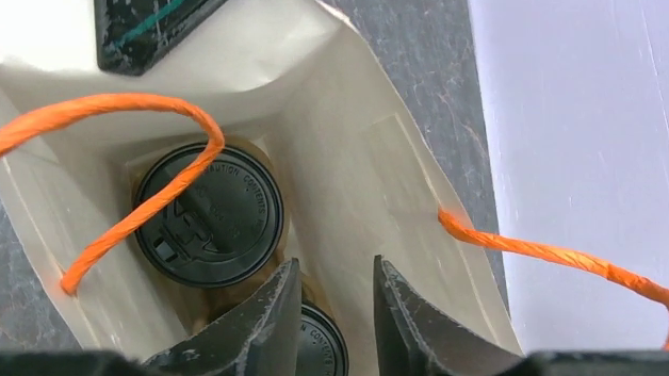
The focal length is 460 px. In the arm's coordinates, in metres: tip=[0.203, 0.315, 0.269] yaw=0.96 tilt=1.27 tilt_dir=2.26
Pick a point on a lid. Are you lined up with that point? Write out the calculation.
Lid: at (210, 238)
Spot straight below the gripper: (108, 313)
Gap right in the image ≈ 0.022 m
Gap up in the image ≈ 0.040 m
Image right, in the arm's axes = (cos(yaw), sin(yaw)) = (cos(0.96), sin(0.96)) = (0.574, 0.819)
Image up, in the arm's axes = (-sin(yaw), cos(yaw)) = (-0.819, 0.574)
Move = gap right × image right + gap up × image up = 0.022 × (0.574, 0.819) + 0.040 × (-0.819, 0.574) = (-0.020, 0.041) m
New position = tip + move = (0.203, 0.315) + (-0.020, 0.041) = (0.183, 0.356) m
Distance to move = √((-0.020)² + 0.041²) = 0.046 m
Lined up (within 0.02 m)? 0.046 ≥ 0.02, so no
